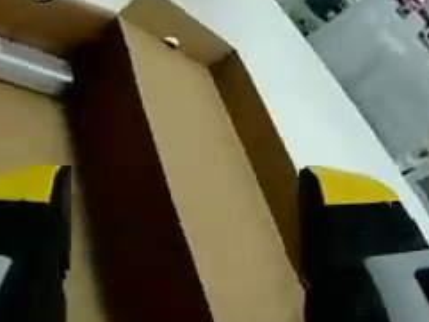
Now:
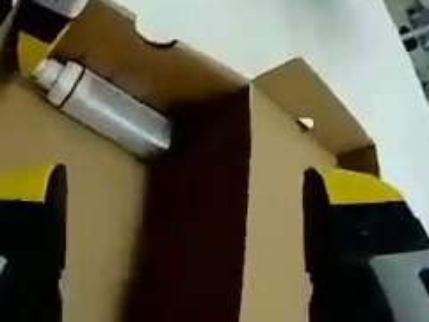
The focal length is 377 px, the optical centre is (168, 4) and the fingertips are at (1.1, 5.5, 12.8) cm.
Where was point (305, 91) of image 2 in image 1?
[163, 14]
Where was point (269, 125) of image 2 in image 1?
[142, 44]
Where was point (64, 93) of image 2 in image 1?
out of view
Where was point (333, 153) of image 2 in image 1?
[204, 64]
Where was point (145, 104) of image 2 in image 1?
[46, 52]
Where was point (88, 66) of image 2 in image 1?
out of view
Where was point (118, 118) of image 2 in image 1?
[30, 66]
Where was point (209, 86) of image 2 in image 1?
[93, 26]
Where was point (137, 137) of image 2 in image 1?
[51, 80]
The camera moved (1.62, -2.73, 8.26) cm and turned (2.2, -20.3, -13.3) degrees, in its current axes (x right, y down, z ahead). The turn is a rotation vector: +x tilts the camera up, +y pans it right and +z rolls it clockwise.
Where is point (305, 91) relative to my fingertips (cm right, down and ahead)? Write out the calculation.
Same point in image 1: (163, 14)
Lens distortion: too large to triangulate
Depth ≈ 25.9 cm
Right of the camera ≈ 10.1 cm
Down from the camera ≈ 6.4 cm
From the fingertips = (right, down, depth) − fingertips = (10.1, 6.4, 25.9) − (1.1, 5.5, 12.8) = (9.0, 0.9, 13.1) cm
Would the fingertips close on that exact spot? no
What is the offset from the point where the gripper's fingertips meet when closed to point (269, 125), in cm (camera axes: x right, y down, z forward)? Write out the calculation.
Same point in image 1: (142, 44)
Lens distortion: too large to triangulate
Depth ≈ 24.0 cm
Right of the camera ≈ 6.9 cm
Down from the camera ≈ 8.2 cm
From the fingertips = (right, down, depth) − fingertips = (6.9, 8.2, 24.0) − (1.1, 5.5, 12.8) = (5.8, 2.7, 11.2) cm
Would the fingertips close on that exact spot? no
